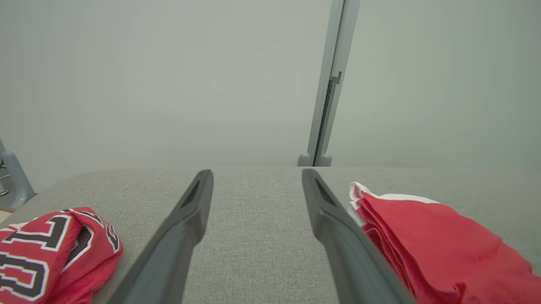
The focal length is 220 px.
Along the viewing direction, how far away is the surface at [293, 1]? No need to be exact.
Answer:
Close to 0.56 metres.
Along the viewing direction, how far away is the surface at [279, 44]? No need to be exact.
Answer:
Close to 0.61 metres.
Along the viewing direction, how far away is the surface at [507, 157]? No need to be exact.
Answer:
Close to 0.84 metres.
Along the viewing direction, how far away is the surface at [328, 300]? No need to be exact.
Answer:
Close to 0.19 metres.
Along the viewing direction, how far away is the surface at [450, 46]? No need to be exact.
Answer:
Close to 0.64 metres.
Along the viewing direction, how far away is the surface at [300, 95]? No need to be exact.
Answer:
Close to 0.68 metres.
